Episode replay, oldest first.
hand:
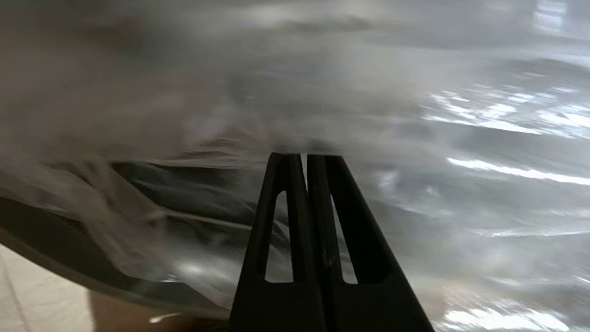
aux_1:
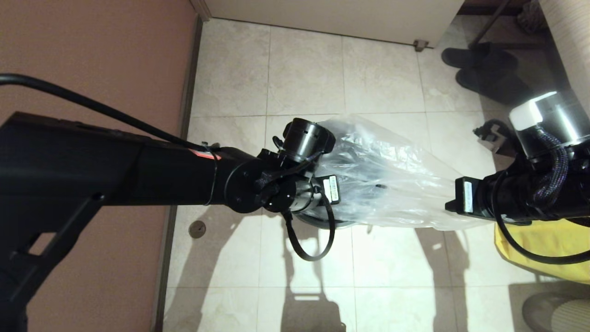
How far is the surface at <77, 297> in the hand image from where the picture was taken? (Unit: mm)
487 millimeters

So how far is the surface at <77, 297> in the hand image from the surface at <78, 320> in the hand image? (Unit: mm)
40 millimeters

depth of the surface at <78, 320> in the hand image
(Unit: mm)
505 millimeters

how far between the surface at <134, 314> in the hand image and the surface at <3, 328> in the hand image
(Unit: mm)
151 millimeters

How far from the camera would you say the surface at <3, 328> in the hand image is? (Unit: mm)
472 millimeters

